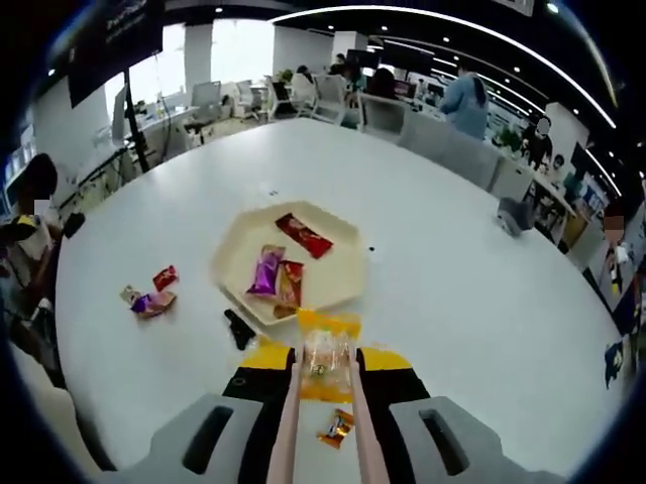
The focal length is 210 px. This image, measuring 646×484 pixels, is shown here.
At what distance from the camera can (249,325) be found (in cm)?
23.3

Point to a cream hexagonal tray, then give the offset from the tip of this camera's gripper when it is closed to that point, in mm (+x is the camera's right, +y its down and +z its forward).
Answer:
(338, 275), offset (6, -19, 162)

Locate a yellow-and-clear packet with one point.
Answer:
(327, 356)

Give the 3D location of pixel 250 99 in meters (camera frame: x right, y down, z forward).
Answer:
(-1.517, -3.022, 3.327)

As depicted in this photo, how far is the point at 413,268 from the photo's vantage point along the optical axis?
0.321 meters

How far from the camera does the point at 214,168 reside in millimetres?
492

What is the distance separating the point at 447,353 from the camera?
0.739 feet

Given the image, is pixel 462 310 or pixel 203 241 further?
pixel 203 241

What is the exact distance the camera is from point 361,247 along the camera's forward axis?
30.5 cm

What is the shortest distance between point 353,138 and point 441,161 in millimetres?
392

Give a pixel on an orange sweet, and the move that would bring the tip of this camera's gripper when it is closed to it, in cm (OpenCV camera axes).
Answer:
(336,428), offset (-0.1, 12.5, 3.1)

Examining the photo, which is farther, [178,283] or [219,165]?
[219,165]

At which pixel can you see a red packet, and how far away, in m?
(305, 235), 0.323 m

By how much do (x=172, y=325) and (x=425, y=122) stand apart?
3.359 feet

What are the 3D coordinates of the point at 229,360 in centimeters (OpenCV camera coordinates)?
(-10.9, 12.6, 20.0)

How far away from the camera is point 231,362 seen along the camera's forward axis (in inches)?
7.85

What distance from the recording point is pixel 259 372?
0.076 metres

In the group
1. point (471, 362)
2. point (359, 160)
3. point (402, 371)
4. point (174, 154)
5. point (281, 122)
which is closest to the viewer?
point (402, 371)

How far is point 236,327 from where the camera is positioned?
0.742ft

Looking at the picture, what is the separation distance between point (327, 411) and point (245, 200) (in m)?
0.387

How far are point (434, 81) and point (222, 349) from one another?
309.88 inches
